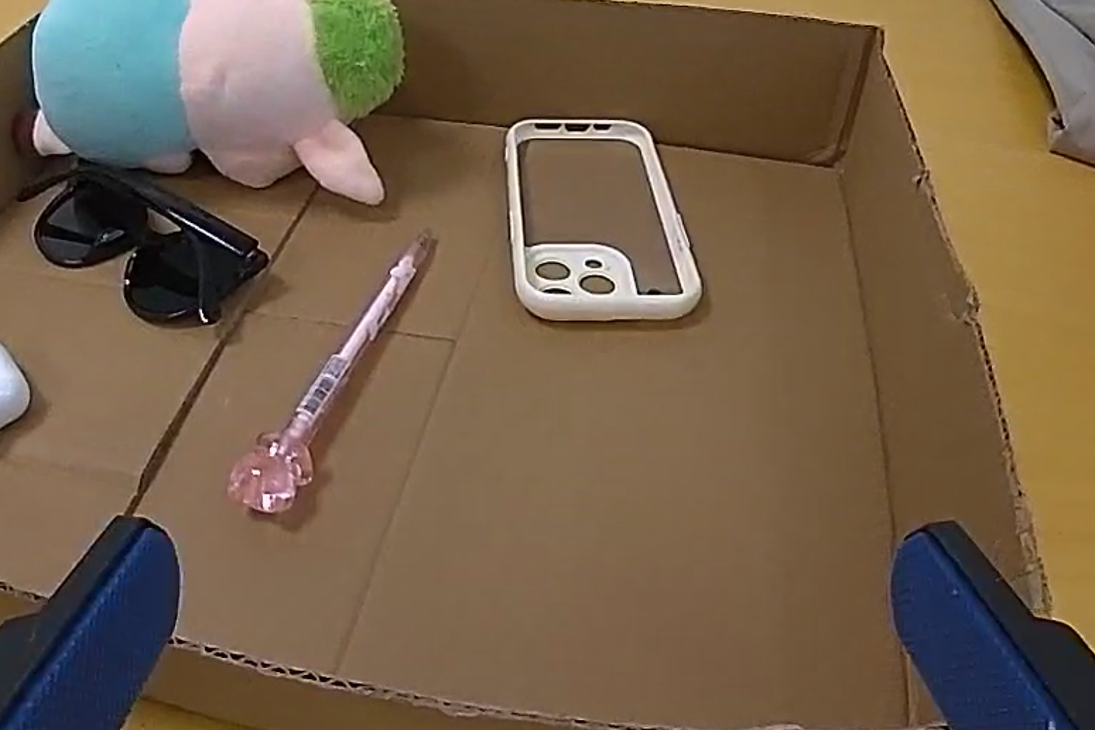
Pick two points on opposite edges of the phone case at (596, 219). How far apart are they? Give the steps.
Actual size ~ 7.6 cm
Opposite edges: (510, 225), (678, 215)
Size in the image = sqrt((678 - 510)**2 + (225 - 215)**2) = 168 px
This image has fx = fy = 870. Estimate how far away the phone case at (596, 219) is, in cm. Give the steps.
Depth = focal length * actual size / size in the image = 870 * 7.6 / 168 = 39.4 cm
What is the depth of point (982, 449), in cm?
21.1
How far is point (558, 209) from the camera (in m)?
0.397
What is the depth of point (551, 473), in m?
0.286
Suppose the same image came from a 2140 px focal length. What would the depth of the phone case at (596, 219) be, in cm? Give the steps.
Depth = focal length * actual size / size in the image = 2140 * 7.6 / 168 = 96.8 cm
